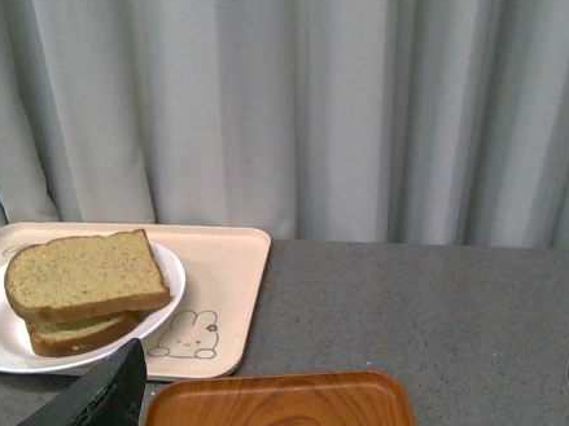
<question>What margin of depth does pixel <393, 89> have over pixel <263, 346>?</question>
<answer>~9.4 cm.</answer>
<question>Where along the depth axis is pixel <117, 1>, counting from the camera?</question>
<answer>~57.3 cm.</answer>
<question>Please tell me the depth of pixel <376, 275> as seen from the camera.</question>
<answer>~61.5 cm.</answer>
<question>From where this photo was taken, how far away is pixel <489, 282>?</question>
<answer>~59.3 cm.</answer>
